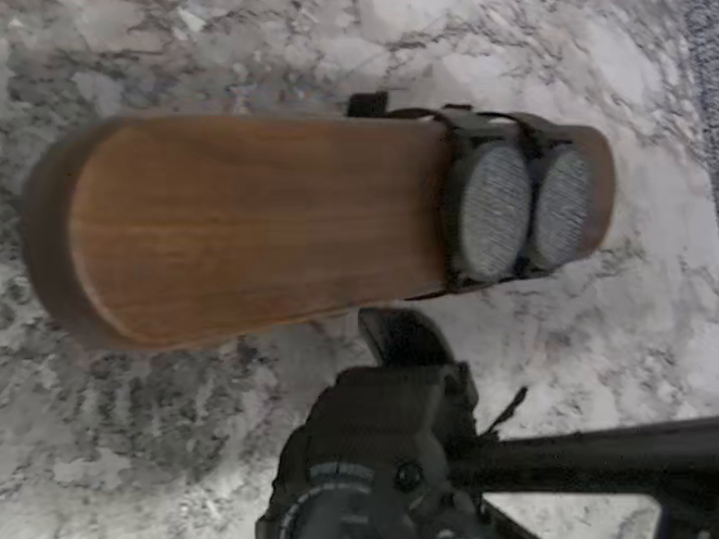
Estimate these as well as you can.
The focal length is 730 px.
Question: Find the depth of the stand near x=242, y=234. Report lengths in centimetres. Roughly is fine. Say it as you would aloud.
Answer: seventeen centimetres

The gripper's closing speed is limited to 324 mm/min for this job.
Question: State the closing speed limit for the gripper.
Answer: 324 mm/min

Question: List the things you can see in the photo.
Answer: A brown wooden piece with two round grey pads strapped to it, dark gripper parts, and a marbled grey and white surface.

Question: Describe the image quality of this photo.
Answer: The photo is rather soft and blurry, with dim, muted lighting.

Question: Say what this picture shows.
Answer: A long, rounded brown wooden object with two round grey pads at one end lies on a marbled surface, with dark gripper parts at the bottom of the view.

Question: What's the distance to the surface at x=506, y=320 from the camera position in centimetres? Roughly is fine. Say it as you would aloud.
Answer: forty centimetres

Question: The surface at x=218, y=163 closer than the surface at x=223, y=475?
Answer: yes

